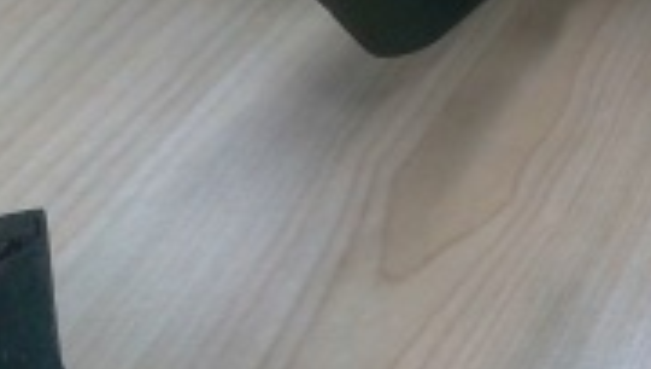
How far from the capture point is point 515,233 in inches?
6.14

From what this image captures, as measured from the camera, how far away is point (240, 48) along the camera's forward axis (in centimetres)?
18.0

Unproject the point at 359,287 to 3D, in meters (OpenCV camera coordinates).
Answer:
(0.006, 0.019, 0.146)

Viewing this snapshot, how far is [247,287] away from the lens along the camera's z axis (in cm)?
14.4

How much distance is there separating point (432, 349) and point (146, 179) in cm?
6.5

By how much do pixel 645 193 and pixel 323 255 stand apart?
7.0 centimetres

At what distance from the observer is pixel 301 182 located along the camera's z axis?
0.16m

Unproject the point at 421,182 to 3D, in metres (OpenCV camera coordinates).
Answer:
(0.020, 0.000, 0.162)

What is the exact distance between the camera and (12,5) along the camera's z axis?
18.3 cm

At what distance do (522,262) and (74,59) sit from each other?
0.10 meters

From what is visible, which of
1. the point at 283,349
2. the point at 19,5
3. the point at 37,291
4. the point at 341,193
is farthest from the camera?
the point at 19,5

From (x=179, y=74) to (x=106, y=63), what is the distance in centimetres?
1.6

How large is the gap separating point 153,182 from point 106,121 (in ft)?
0.06

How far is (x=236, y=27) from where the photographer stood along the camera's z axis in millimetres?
184

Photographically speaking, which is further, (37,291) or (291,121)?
(291,121)

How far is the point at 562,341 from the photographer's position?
0.14 meters

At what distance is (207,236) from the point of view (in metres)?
0.15

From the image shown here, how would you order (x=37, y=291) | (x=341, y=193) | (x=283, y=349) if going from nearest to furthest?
1. (x=37, y=291)
2. (x=283, y=349)
3. (x=341, y=193)

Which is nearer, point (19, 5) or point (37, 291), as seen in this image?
point (37, 291)

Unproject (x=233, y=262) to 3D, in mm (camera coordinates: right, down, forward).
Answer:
(-17, 15, 147)

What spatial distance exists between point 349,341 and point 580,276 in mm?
48

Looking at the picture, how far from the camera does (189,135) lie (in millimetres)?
164
